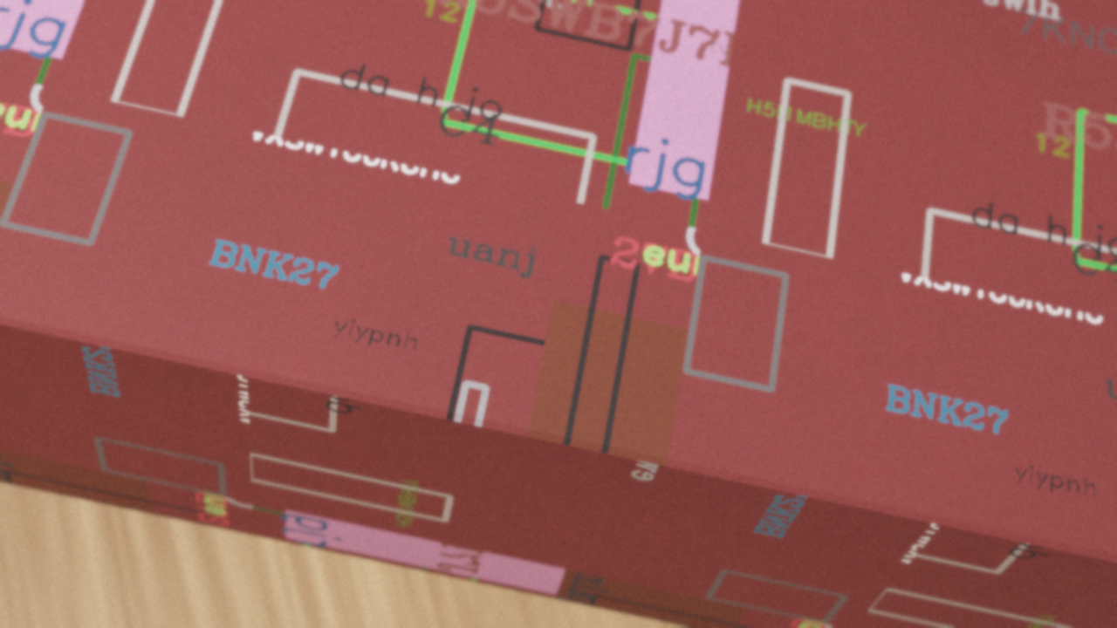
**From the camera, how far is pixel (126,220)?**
0.251 meters

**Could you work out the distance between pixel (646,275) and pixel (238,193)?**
0.059 meters

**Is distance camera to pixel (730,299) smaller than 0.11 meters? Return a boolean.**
False

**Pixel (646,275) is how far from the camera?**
0.258 meters

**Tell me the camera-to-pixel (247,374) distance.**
0.243 meters

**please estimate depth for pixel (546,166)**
0.265 meters

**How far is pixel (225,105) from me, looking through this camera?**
0.262 meters

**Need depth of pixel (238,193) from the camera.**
0.256 meters

